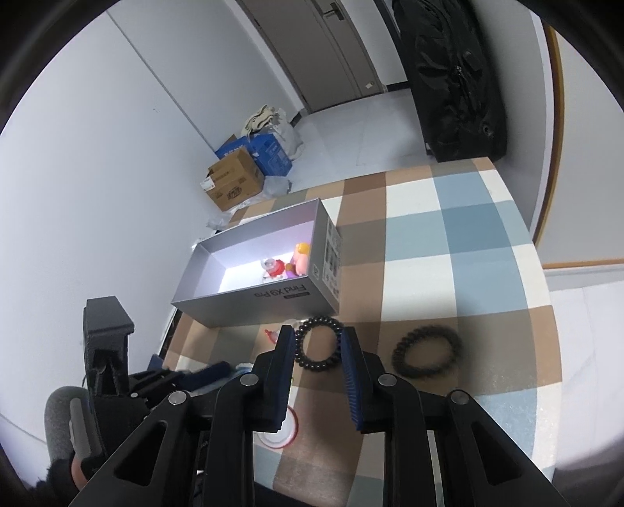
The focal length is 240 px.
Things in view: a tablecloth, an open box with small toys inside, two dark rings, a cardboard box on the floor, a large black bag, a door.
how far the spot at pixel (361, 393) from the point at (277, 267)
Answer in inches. That's roughly 8.6 inches.
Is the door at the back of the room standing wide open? No, the door at the back is closed.
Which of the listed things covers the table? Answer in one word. Tablecloth
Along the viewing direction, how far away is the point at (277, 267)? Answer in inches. Roughly 10.8 inches from the viewpoint.
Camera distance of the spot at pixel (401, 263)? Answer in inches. It's 8.5 inches away.
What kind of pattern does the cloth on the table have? It has a large checked pattern in brown, tan, white and muted blue.
